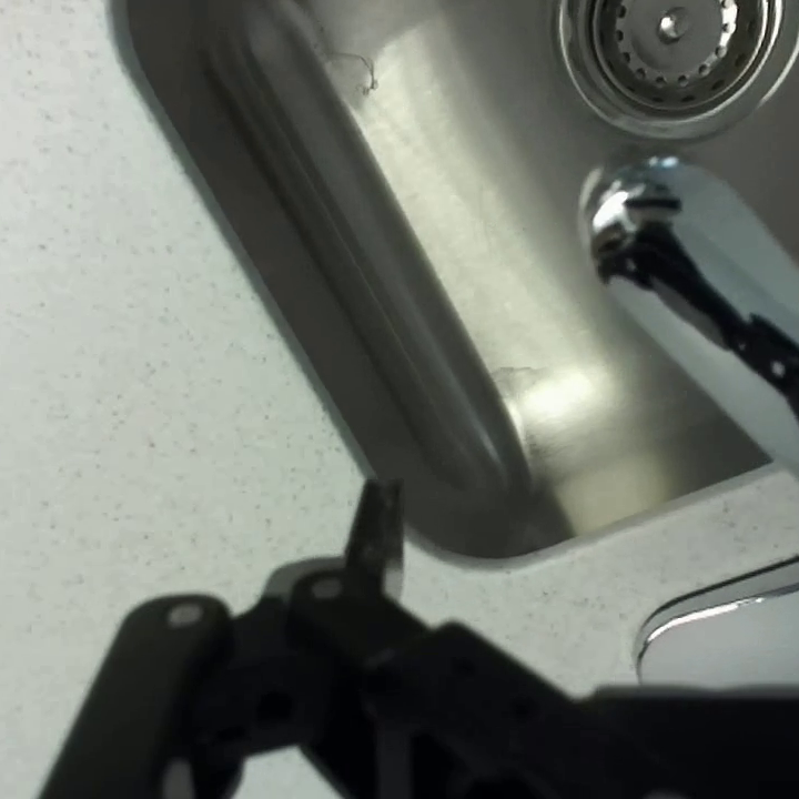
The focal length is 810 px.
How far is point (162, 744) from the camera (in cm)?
8.6
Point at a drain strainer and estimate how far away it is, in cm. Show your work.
Position in the image: (680, 62)
Opposite edges: (569, 69), (787, 69)
Apparent size = 787 − 569 = 218 px
Actual size ≈ 10.5 cm
Distance = focal length × actual size ÷ apparent size = 810 × 10.5 ÷ 218 = 39.0 cm
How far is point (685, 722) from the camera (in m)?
0.091
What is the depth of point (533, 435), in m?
0.448
